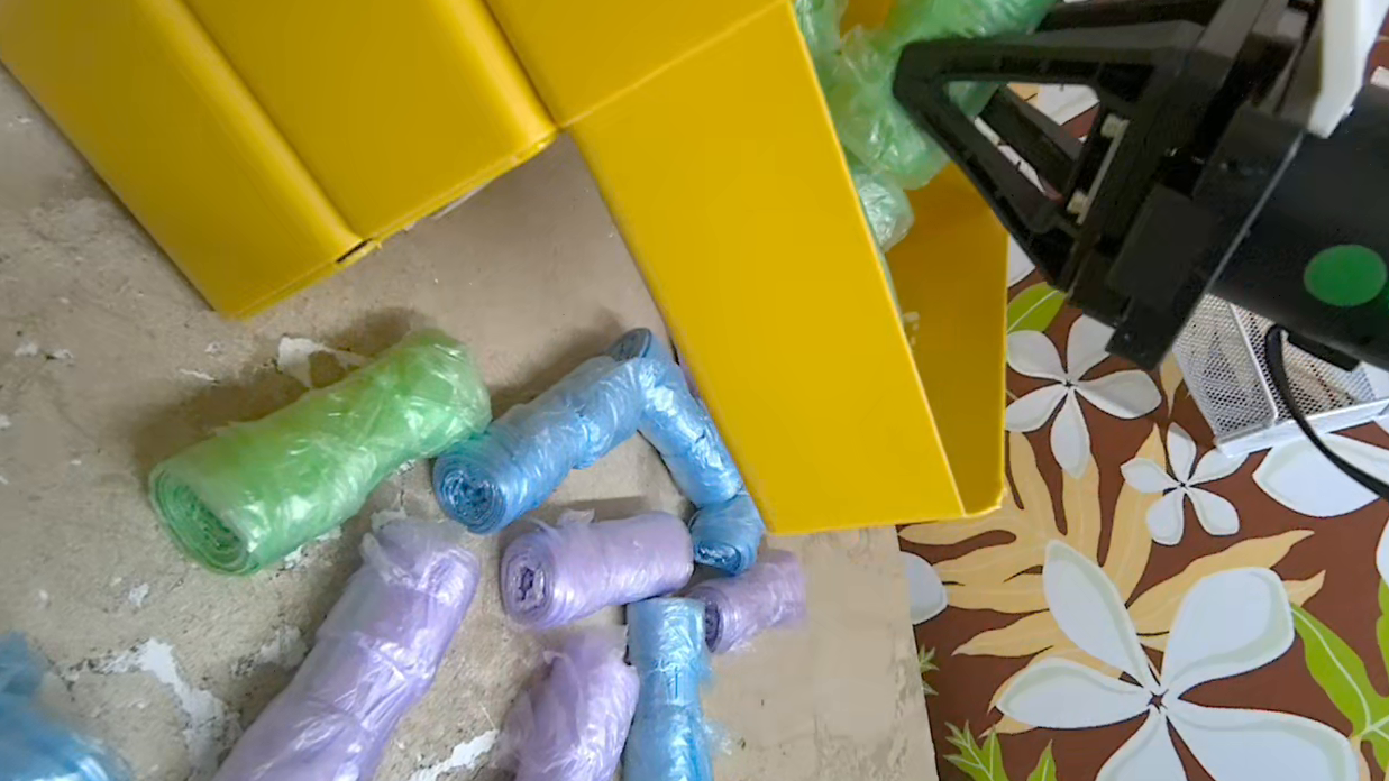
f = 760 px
Q1. Does a 6.9 centimetres opening suffice to grasp the green roll at <250, 493> across its width?
A1. Yes.

Q2. Guess how far the green roll at <250, 493> is from the lens.
A2. Approximately 21.2 centimetres.

